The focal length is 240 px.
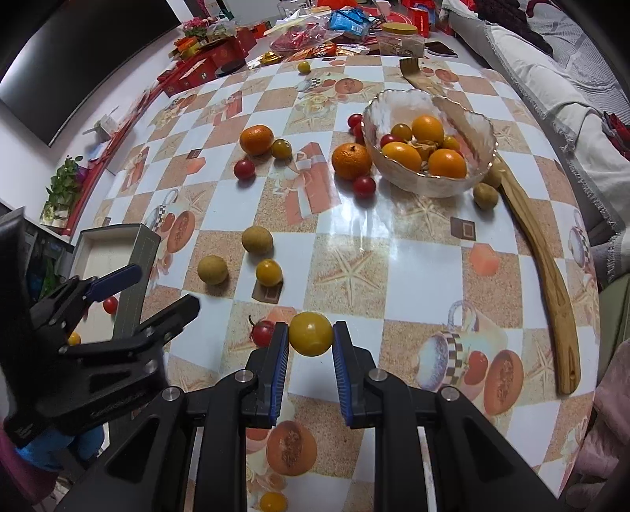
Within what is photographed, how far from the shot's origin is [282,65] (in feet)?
1.140

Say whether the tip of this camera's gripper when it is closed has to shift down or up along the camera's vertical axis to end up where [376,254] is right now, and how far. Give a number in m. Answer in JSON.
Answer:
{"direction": "up", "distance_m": 0.048}

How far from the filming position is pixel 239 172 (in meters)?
0.236

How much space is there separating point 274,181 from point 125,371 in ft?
0.708

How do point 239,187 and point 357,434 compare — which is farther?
point 239,187

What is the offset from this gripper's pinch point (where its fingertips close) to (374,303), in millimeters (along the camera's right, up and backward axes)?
(48, 11, -48)

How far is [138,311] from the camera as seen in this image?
22.4 cm

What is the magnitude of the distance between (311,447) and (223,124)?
1.362 ft

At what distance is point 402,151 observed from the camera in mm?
176

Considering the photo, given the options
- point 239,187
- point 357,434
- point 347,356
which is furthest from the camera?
point 239,187

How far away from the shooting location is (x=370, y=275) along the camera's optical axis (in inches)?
7.26

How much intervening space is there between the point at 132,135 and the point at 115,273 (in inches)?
71.72

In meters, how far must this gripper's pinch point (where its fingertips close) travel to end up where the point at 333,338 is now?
0.019

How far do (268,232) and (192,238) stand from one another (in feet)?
0.328

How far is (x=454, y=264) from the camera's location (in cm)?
17.0

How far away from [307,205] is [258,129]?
0.370ft

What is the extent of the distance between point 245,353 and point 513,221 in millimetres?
274

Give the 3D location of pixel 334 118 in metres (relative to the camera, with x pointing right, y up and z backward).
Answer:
(0.031, 0.182, -0.252)

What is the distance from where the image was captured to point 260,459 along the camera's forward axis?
15.3 centimetres

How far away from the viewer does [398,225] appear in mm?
192

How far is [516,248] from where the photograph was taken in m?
0.159

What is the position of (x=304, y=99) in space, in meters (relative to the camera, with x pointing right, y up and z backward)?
(-0.007, 0.239, -0.282)

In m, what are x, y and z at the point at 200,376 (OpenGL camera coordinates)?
(-0.099, -0.098, -0.188)

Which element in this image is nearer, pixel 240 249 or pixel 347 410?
pixel 347 410

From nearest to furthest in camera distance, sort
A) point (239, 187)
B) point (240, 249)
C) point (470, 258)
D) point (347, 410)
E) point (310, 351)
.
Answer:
point (347, 410)
point (310, 351)
point (470, 258)
point (240, 249)
point (239, 187)

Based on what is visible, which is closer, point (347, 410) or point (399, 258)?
point (347, 410)

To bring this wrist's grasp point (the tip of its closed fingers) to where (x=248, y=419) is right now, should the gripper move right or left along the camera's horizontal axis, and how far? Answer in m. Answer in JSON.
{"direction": "left", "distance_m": 0.019}
